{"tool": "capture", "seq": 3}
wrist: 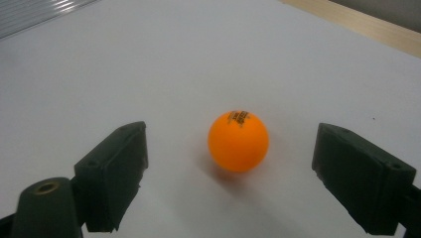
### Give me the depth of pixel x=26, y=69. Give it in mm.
210mm.

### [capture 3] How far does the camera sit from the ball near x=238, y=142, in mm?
129mm.

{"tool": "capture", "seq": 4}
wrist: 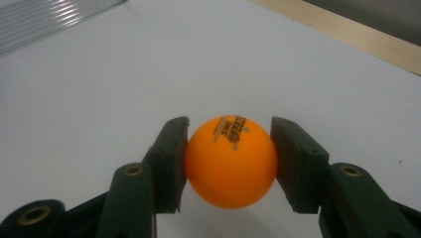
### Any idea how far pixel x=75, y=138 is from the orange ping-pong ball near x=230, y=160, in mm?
151mm.

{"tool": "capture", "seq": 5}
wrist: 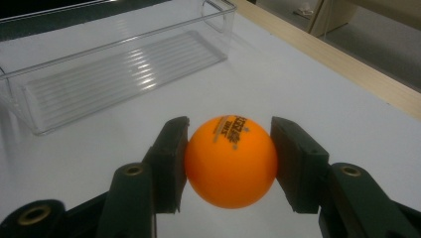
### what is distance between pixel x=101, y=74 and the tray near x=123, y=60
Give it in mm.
36mm.

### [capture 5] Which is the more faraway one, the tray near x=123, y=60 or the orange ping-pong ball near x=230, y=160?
The tray.

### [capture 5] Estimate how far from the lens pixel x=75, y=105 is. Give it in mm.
241mm.

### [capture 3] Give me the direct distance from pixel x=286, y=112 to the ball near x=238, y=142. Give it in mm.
77mm.

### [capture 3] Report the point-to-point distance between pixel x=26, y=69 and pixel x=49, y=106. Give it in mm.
61mm.

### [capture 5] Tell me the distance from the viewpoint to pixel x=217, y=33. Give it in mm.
270mm.

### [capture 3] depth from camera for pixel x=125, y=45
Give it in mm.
233mm.

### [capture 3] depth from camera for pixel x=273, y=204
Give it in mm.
144mm.

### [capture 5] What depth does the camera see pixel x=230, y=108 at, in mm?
253mm.

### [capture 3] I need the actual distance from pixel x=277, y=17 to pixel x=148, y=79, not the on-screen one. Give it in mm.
181mm.

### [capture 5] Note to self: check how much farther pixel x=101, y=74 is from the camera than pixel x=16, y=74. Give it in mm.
110mm.

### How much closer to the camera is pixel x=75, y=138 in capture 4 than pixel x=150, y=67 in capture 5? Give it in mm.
119mm.

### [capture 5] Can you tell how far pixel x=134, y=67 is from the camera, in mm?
287mm.

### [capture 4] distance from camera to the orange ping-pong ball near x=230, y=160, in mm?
68mm.

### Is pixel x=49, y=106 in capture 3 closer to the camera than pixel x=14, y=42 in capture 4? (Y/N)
Y.

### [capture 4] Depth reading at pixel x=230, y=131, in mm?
73mm.

